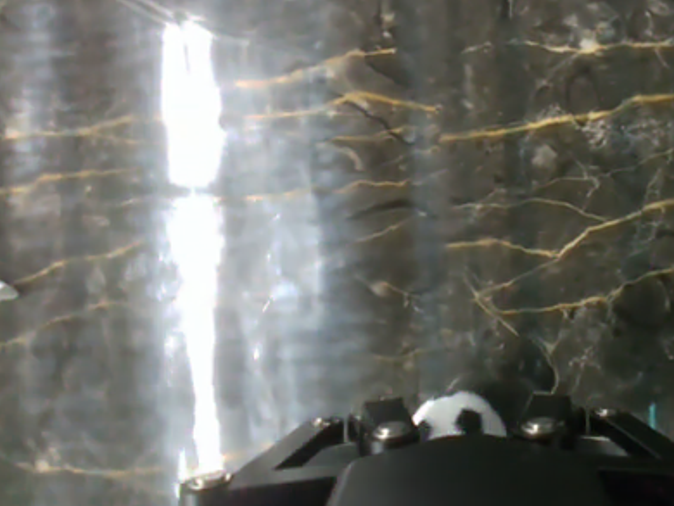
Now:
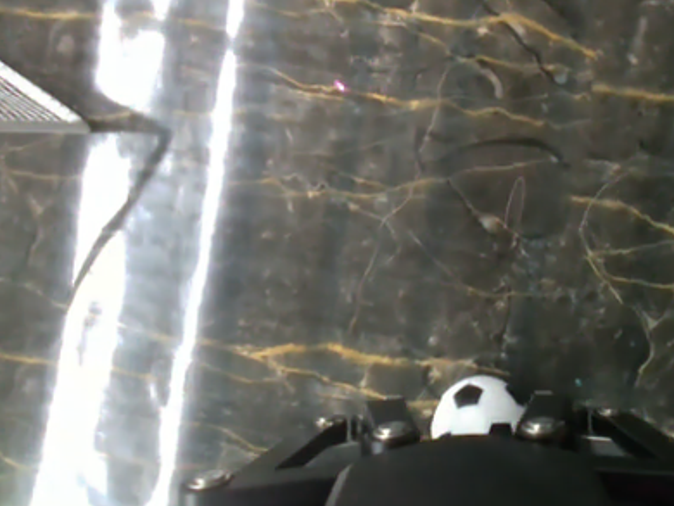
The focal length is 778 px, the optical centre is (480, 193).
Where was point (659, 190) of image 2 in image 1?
[523, 218]
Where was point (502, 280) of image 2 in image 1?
[404, 341]
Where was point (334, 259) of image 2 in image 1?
[250, 360]
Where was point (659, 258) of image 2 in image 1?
[539, 282]
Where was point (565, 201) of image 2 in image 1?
[442, 250]
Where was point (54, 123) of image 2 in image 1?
out of view
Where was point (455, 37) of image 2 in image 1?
[309, 126]
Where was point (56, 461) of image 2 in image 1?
out of view
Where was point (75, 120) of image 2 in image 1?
out of view
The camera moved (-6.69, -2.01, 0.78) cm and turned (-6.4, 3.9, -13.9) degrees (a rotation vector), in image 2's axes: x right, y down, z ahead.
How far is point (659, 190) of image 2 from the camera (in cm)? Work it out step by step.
In image 1: (523, 218)
Lens distortion: small
Without the rotation = (523, 218) rotated by (6.4, -3.9, 13.9) degrees = (474, 135)
Shift in x = 474 - 659 = -185 px
Pixels from centre = 474 - 480 = -6 px
Depth = (focal length * move right - pixels from centre * move ahead) / shift = (778 * (-6.69) - (-6) * 0.78) / (-185) = (-5204.82 - (-4.68)) / (-185) = -5200.14 / (-185) = 28.1 cm
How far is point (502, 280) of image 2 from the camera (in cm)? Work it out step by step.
In image 1: (404, 341)
Lens distortion: small
Without the rotation = (404, 341) rotated by (6.4, -3.9, 13.9) degrees = (329, 226)
Shift in x = 329 - 502 = -173 px
Pixels from centre = 329 - 480 = -151 px
Depth = (focal length * move right - pixels from centre * move ahead) / shift = (778 * (-6.69) - (-151) * 0.78) / (-173) = (-5204.82 - (-117.78)) / (-173) = -5087.04 / (-173) = 29.4 cm
